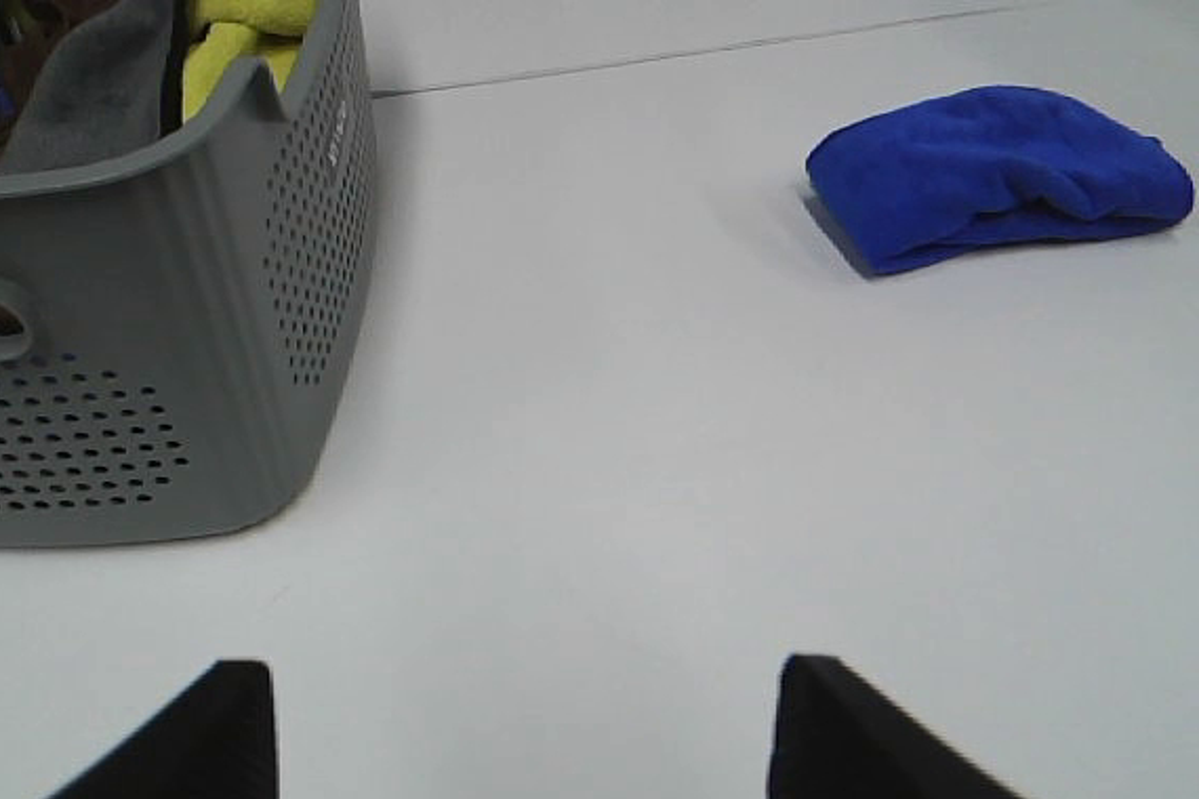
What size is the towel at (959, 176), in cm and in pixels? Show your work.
Actual size ≈ 18.0 cm
Edge pixels: (822, 198), (1163, 145)
Apparent size = √((1163 - 822)² + (198 - 145)²) = 345 px
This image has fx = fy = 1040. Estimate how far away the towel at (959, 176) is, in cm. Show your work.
Distance = focal length · actual size / apparent size = 1040 · 18.0 / 345 = 54.3 cm
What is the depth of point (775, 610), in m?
0.421
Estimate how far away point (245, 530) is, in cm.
45.8
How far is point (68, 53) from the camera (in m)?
0.488
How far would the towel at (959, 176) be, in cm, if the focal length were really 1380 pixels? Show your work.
Distance = focal length · actual size / apparent size = 1380 · 18.0 / 345 = 72.0 cm
